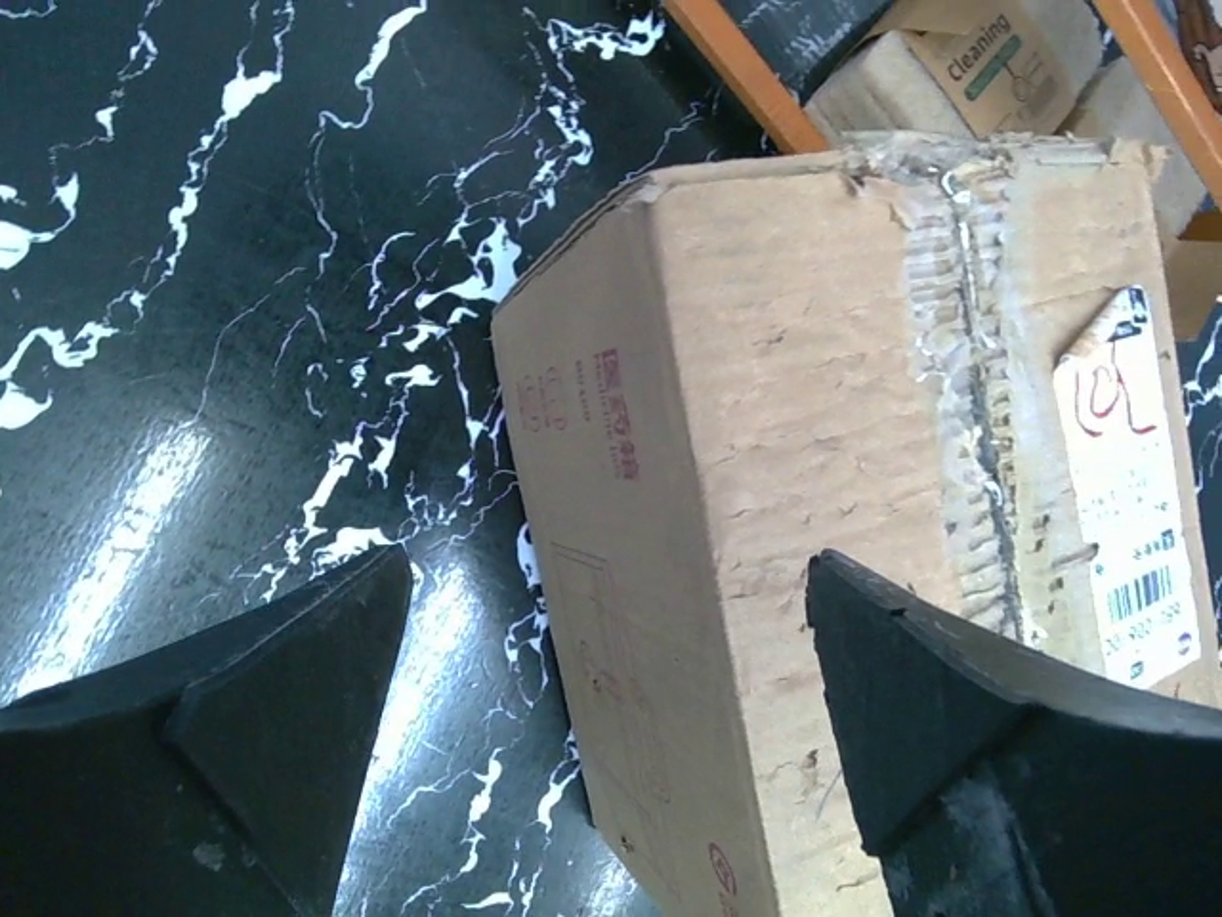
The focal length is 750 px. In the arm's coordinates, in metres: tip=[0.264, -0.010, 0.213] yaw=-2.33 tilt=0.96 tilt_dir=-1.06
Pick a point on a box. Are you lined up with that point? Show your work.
Box: at (757, 363)
Spot straight below the gripper: (436, 519)
Offset right in the picture ≈ 0.046 m
Offset up in the picture ≈ 0.046 m
Picture right, in the arm's axes = (cos(yaw), sin(yaw)) = (cos(-2.33), sin(-2.33)) = (-0.688, -0.725)
Picture up, in the arm's axes = (-sin(yaw), cos(yaw)) = (0.725, -0.688)
Move = offset right × picture right + offset up × picture up = 0.046 × (-0.688, -0.725) + 0.046 × (0.725, -0.688) = (0.002, -0.065) m
Target = tip + move = (0.264, -0.010) + (0.002, -0.065) = (0.266, -0.075) m
Length of the move = √(0.002² + (-0.065)²) = 0.065 m
Lined up (within 0.02 m)? 0.065 ≥ 0.02, so no
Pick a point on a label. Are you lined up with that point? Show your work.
Label: at (1110, 381)
Spot straight below the gripper: (436, 519)
Offset right in the picture ≈ 0.177 m
Offset up in the picture ≈ 0.051 m
Picture right, in the arm's axes = (cos(yaw), sin(yaw)) = (cos(-2.33), sin(-2.33)) = (-0.688, -0.725)
Picture up, in the arm's axes = (-sin(yaw), cos(yaw)) = (0.725, -0.688)
Move = offset right × picture right + offset up × picture up = 0.177 × (-0.688, -0.725) + 0.051 × (0.725, -0.688) = (-0.085, -0.163) m
Target = tip + move = (0.264, -0.010) + (-0.085, -0.163) = (0.179, -0.173) m
Length of the move = √((-0.085)² + (-0.163)²) = 0.184 m
Lined up (within 0.02 m)? 0.184 ≥ 0.02, so no
